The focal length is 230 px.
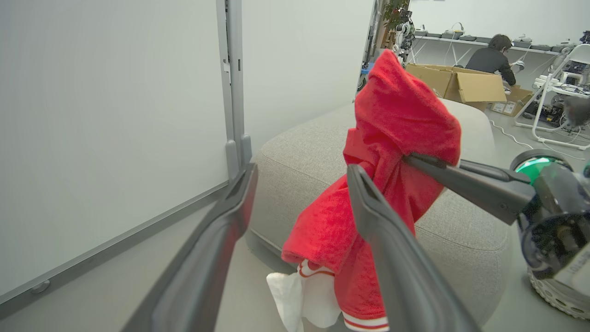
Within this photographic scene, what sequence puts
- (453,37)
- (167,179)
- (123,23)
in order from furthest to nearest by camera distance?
(453,37) → (167,179) → (123,23)

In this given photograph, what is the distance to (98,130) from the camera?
469mm

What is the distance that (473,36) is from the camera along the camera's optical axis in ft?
9.388

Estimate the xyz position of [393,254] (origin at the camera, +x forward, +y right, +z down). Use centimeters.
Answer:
(6.6, 2.9, 2.9)

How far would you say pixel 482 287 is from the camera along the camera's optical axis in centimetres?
32.2

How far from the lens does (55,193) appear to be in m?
0.441

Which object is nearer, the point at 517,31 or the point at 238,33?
the point at 238,33

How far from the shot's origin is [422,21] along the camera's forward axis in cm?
322.7

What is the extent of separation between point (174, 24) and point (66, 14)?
8.05 inches

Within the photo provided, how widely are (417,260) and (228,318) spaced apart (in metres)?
0.586

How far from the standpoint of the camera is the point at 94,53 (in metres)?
0.420

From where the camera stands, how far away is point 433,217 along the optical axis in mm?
363

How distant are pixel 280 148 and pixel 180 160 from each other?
328mm

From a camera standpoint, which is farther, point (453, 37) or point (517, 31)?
point (453, 37)

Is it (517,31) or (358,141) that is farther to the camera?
(517,31)

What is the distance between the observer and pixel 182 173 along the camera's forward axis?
0.676m

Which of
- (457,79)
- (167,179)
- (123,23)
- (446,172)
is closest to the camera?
(446,172)

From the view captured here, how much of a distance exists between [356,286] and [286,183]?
0.914ft

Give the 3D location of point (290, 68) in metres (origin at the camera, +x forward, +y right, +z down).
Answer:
(0.897, -0.023, -0.361)

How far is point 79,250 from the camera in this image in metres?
0.514

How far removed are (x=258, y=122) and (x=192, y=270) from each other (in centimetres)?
83.3

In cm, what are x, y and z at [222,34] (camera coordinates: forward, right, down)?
(63.0, -20.9, -35.2)

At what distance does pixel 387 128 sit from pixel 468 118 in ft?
2.902
